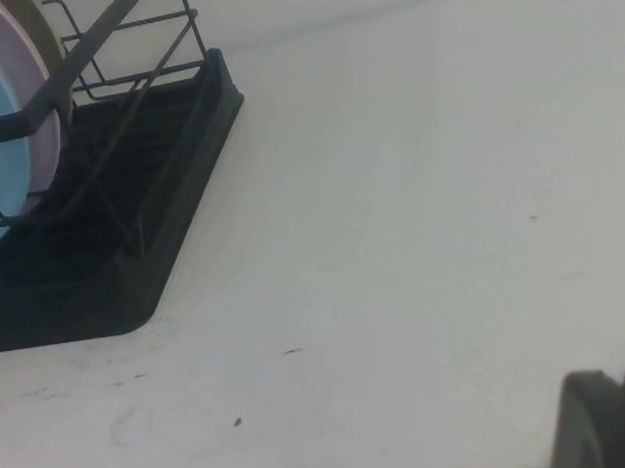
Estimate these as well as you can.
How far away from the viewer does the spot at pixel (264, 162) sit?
22.3 inches

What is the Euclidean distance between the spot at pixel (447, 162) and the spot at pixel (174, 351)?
7.9 inches

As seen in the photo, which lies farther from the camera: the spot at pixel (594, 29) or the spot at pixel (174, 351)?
the spot at pixel (594, 29)

